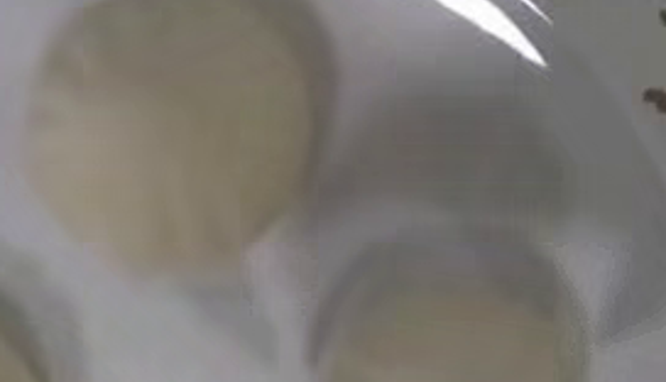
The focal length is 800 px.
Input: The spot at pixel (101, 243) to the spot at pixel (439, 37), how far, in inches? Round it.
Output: 5 in
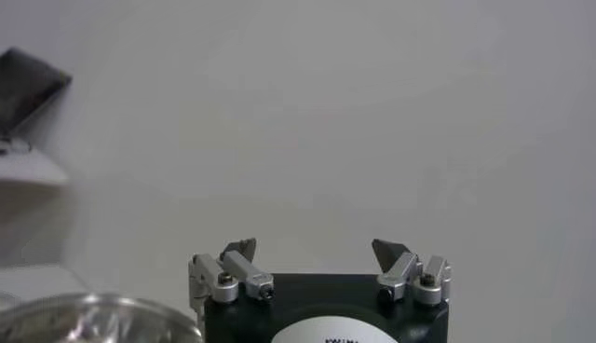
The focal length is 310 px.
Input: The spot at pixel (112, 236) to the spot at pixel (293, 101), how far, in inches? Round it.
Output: 22 in
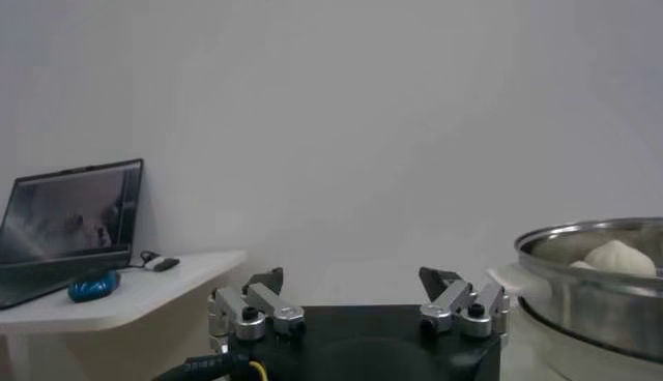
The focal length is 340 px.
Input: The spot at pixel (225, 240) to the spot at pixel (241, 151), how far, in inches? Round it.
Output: 8 in
